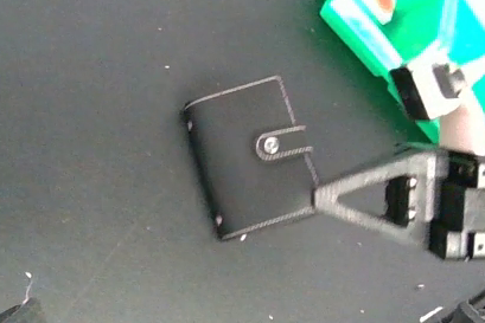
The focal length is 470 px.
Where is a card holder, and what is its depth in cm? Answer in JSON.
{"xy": [251, 149], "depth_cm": 32.6}
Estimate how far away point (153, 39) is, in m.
0.347
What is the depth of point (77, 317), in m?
0.259
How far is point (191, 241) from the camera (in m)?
0.319
